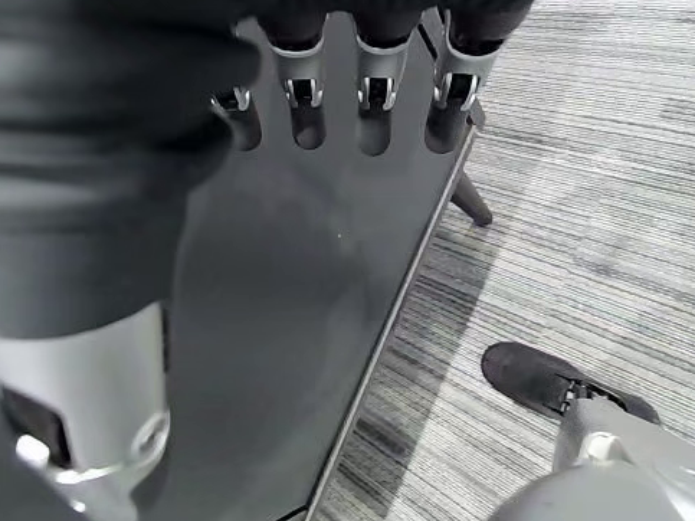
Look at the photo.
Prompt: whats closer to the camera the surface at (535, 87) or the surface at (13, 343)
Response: the surface at (13, 343)

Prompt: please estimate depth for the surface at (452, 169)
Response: 40.6 cm

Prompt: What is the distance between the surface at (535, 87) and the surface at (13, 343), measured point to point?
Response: 69.5 cm

